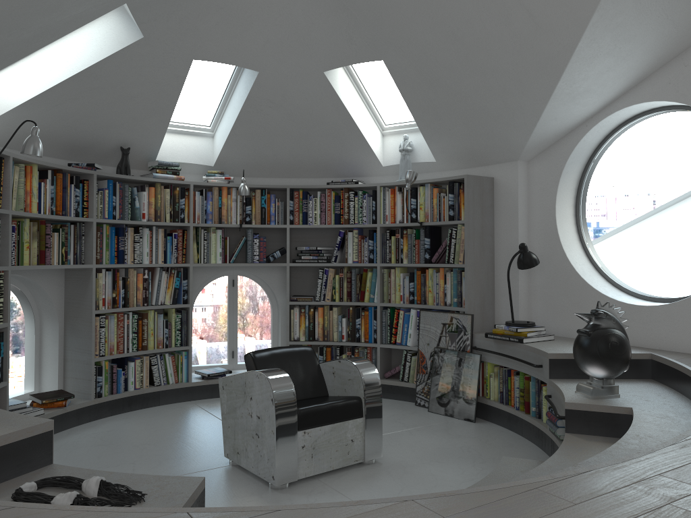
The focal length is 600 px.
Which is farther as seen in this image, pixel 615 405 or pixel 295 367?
pixel 295 367

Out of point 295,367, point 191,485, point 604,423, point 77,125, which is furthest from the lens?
point 77,125

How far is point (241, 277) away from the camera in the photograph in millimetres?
32205

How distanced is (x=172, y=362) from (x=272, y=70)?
2.78 m

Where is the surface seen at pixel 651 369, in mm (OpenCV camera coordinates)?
(2064, 865, 4034)

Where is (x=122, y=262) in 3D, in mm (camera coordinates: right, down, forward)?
(-1950, 189, 5231)

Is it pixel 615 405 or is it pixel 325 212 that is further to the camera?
pixel 325 212

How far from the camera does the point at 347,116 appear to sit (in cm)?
548

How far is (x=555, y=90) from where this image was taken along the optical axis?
418 cm

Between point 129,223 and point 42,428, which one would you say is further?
point 129,223

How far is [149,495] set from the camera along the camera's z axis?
2.07m

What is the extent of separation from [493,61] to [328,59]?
1426 millimetres

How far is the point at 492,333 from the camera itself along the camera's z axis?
475 cm

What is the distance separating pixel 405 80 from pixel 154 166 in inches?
94.8

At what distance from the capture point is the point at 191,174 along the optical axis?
598 cm

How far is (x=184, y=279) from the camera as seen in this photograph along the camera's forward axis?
221 inches

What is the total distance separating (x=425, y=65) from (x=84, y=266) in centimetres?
315

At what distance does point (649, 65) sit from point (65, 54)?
13.4ft

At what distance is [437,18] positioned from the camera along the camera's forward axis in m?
4.11

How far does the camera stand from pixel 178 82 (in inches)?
194

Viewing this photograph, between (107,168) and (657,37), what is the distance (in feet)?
14.8

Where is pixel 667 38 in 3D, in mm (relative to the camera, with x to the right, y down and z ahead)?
(2091, -1320, 3889)

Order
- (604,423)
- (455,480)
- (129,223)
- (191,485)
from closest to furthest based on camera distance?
(191,485) < (604,423) < (455,480) < (129,223)
